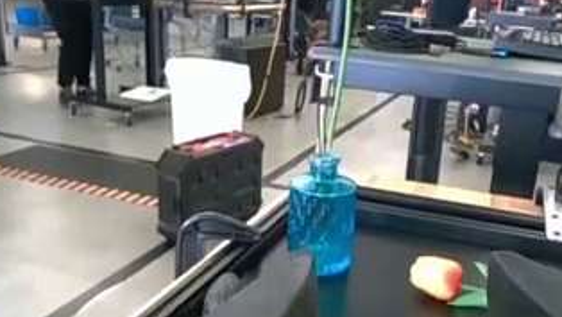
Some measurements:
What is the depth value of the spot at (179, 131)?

3.18 m or so.

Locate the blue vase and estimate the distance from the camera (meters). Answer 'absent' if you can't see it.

(323, 212), 0.52 m

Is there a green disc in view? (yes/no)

No

